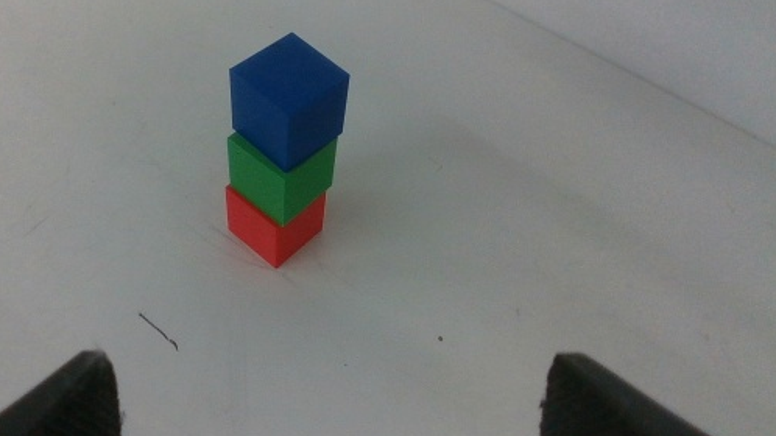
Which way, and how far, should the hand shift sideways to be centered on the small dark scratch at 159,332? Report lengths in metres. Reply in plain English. To be in line with the small dark scratch at 159,332, the fingertips should slide 0.100 m left.
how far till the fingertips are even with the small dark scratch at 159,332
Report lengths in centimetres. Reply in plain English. Moving straight along its axis, the tool tip reaches the level of the small dark scratch at 159,332 after 31.5 cm.
